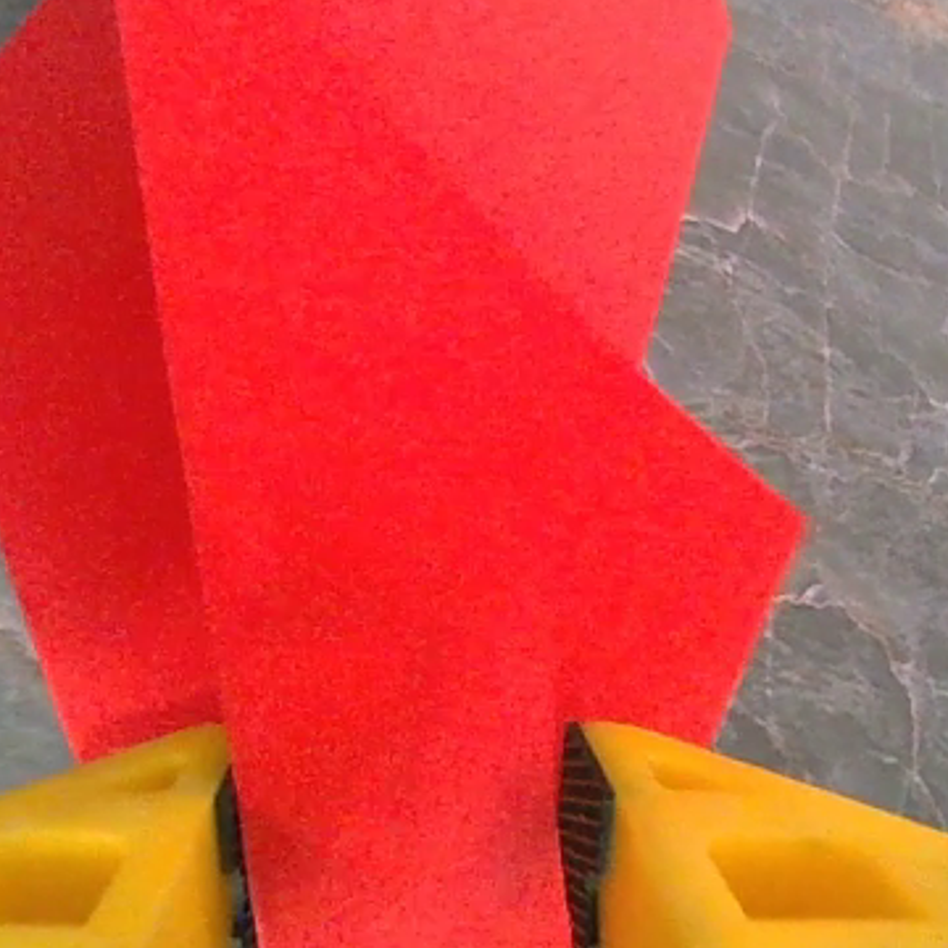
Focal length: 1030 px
Input: how do i move the hand so it points straight at the bowed red sheet at (338,506), left/right and up/down
Report lengths in inches. Answer in a sentence.
Output: It needs 0.3 in left and 1.0 in up.
Input: In the approach direction, what's the distance between the fingertips and the bowed red sheet at (338,506)? Report lengths in inches. Tell me briefly.
Output: The bowed red sheet at (338,506): 0.2 in.
